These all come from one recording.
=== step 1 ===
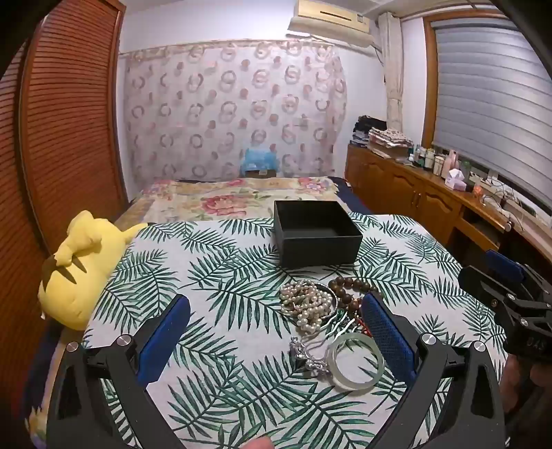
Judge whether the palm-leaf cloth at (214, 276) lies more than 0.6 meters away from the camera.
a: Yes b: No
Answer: b: No
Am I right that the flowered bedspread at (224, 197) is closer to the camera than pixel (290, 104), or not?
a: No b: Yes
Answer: b: Yes
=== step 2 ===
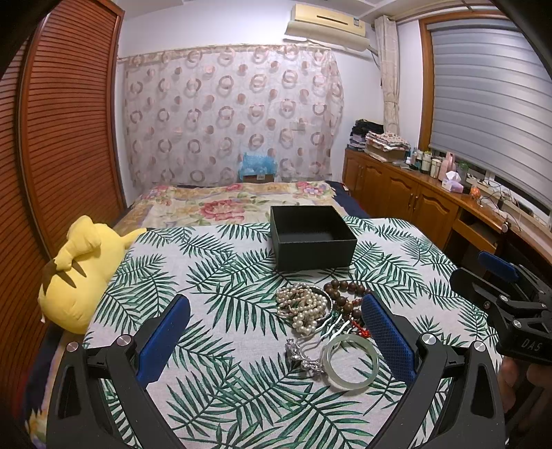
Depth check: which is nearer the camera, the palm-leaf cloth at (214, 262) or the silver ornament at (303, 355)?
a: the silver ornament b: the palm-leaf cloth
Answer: a: the silver ornament
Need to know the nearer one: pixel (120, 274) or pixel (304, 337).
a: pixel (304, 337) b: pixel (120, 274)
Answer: a: pixel (304, 337)
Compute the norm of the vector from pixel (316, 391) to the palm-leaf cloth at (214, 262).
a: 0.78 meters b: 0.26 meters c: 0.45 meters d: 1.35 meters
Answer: b: 0.26 meters
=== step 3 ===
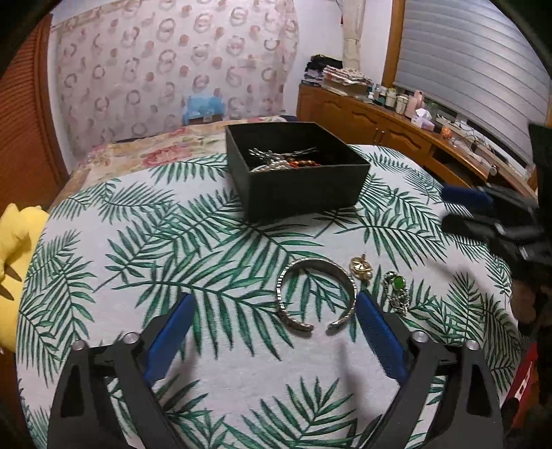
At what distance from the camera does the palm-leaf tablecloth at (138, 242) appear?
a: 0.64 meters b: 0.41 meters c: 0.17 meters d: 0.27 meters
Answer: c: 0.17 meters
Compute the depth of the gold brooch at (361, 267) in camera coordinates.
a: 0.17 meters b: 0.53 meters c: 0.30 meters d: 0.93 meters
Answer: a: 0.17 meters
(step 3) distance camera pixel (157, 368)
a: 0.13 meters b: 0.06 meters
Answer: b: 0.06 meters
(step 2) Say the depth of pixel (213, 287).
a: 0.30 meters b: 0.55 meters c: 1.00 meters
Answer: a: 0.30 meters
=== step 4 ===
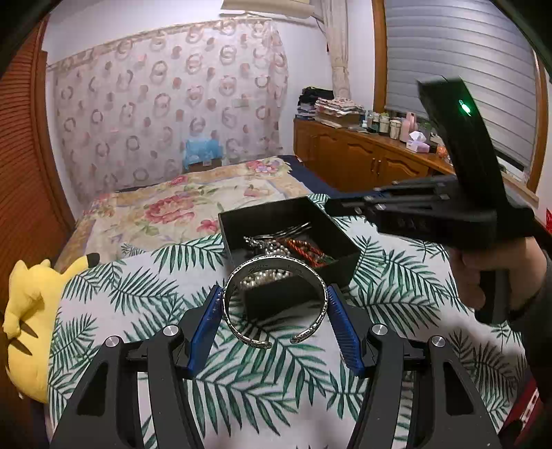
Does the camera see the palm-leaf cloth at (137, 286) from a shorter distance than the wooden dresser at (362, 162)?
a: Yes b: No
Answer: a: Yes
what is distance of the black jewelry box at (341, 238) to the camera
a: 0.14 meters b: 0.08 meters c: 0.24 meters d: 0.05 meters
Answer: c: 0.24 meters
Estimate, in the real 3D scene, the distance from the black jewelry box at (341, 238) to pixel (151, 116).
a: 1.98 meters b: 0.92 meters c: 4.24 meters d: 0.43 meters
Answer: a: 1.98 meters
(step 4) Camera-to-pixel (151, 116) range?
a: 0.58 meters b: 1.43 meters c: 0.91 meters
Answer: b: 1.43 meters
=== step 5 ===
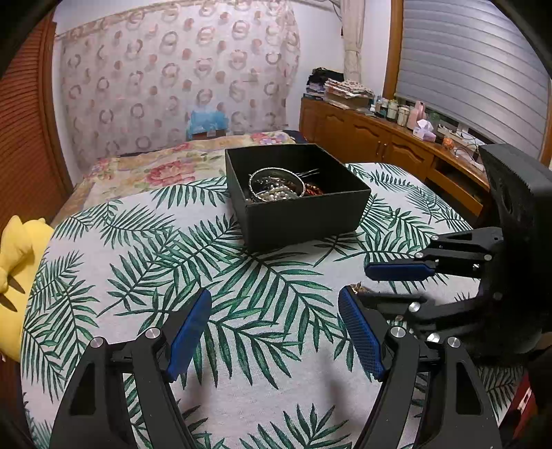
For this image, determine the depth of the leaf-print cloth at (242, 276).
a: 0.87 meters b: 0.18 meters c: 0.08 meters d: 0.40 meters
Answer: b: 0.18 meters
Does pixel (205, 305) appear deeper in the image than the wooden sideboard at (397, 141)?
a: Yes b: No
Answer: b: No
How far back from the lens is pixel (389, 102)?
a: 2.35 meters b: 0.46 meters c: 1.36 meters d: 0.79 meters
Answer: c: 1.36 meters
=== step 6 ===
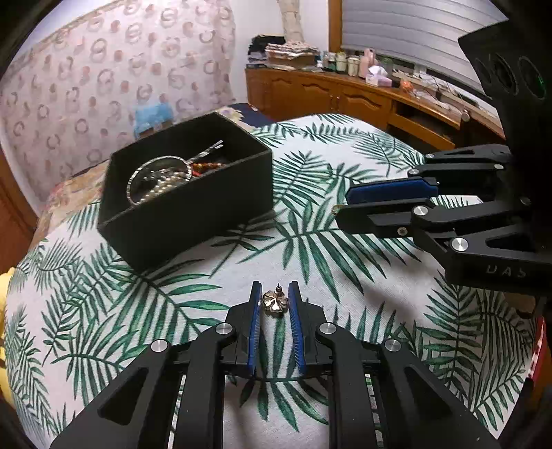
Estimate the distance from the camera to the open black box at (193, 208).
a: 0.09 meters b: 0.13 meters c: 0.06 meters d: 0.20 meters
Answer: b: 0.13 meters
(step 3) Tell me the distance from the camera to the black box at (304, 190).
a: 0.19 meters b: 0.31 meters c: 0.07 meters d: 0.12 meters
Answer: a: 0.19 meters
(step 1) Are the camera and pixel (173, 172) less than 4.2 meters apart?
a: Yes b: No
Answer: a: Yes
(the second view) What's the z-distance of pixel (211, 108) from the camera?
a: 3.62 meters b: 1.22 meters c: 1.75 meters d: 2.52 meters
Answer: c: 1.75 meters
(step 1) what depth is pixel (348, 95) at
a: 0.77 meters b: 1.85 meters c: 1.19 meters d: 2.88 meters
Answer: b: 1.85 meters
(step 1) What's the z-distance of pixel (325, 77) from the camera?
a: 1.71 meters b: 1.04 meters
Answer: a: 1.71 meters
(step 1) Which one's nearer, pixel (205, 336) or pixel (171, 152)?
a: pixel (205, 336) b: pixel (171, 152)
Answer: a: pixel (205, 336)
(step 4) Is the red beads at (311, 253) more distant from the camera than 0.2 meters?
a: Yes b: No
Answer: a: Yes
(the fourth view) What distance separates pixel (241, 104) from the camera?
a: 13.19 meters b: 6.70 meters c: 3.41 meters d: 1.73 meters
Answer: d: 1.73 meters
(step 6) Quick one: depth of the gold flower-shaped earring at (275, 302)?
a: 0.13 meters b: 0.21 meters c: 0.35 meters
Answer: a: 0.13 meters
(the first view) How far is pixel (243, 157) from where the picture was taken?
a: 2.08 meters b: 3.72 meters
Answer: a: 2.08 meters
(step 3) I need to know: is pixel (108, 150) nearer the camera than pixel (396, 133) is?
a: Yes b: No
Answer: a: Yes
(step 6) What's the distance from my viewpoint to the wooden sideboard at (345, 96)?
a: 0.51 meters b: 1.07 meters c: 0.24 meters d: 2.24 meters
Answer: b: 1.07 meters
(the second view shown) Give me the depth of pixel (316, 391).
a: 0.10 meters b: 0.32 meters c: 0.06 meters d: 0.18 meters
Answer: d: 0.18 meters
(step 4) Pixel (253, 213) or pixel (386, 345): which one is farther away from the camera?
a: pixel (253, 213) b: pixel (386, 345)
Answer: a: pixel (253, 213)
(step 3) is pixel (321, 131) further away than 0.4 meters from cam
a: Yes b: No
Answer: b: No
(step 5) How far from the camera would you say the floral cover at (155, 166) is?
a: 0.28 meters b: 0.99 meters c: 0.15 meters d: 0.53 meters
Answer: b: 0.99 meters
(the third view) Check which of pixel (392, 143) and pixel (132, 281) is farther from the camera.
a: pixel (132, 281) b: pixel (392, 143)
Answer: b: pixel (392, 143)
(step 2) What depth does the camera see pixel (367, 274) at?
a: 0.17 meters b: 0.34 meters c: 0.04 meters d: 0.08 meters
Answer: b: 0.34 meters
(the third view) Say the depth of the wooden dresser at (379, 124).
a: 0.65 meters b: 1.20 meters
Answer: b: 1.20 meters
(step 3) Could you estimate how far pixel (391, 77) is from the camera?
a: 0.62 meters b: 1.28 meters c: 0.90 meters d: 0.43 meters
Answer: b: 1.28 meters
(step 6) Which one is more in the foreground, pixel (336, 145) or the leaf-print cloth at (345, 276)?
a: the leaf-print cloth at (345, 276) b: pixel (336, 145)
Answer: a: the leaf-print cloth at (345, 276)
